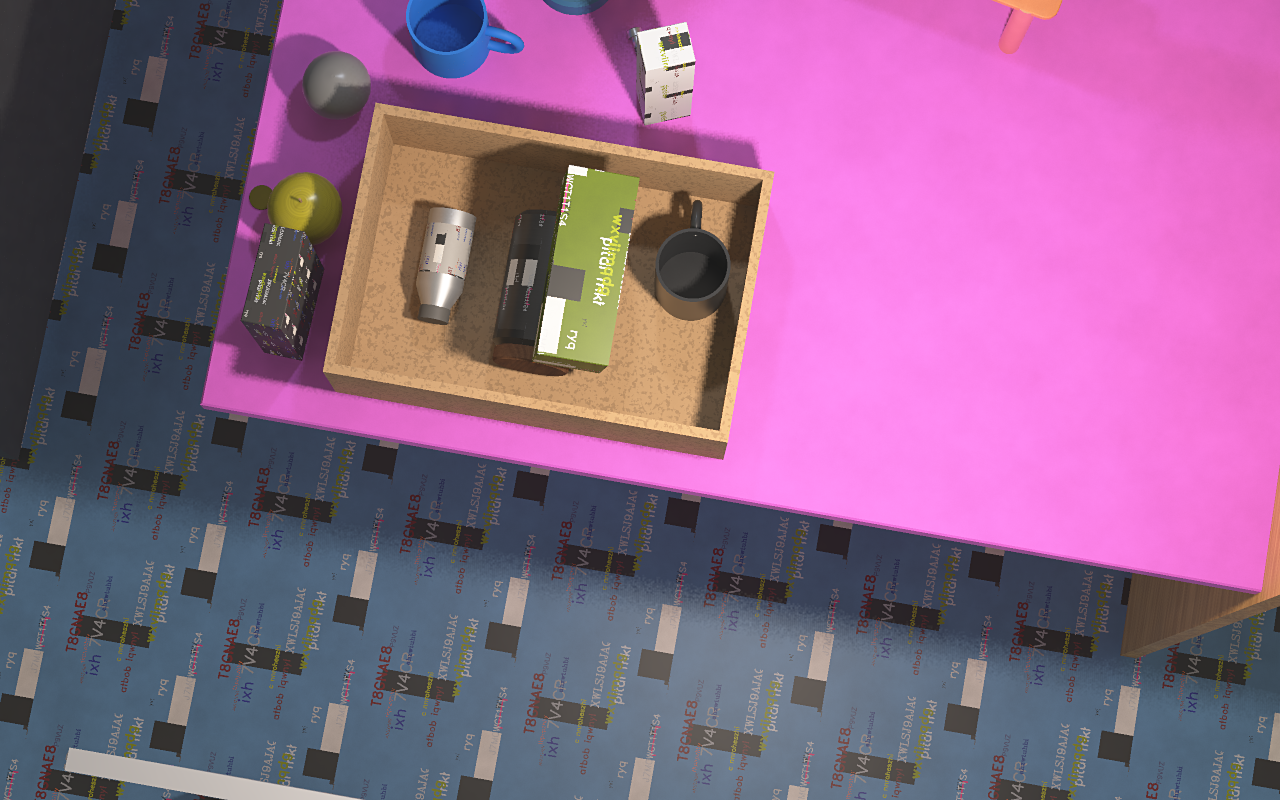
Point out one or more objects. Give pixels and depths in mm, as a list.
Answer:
- bottle (443, 262): 2717 mm
- mug (692, 271): 2759 mm

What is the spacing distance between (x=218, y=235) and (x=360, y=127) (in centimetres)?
82.2

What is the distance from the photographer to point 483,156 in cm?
276.6

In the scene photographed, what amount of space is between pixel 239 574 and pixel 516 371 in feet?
2.87

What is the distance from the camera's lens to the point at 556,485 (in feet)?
11.55

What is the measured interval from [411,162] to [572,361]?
316mm

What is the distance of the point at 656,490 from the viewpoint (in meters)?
3.52

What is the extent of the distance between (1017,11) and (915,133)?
0.575 feet

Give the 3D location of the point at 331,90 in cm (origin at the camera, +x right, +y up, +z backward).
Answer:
(-29.6, 29.7, -272.7)

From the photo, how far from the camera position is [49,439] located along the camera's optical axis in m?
3.52

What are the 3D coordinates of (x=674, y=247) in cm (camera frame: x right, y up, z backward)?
(3.3, 14.6, -272.0)

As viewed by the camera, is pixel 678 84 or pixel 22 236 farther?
pixel 22 236

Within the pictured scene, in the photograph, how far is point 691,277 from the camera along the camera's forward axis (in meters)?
2.76

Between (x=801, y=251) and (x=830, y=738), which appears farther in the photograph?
(x=830, y=738)

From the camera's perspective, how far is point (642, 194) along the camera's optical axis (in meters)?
2.77

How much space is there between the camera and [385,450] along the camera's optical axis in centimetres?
352.5

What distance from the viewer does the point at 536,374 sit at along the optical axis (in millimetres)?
2747
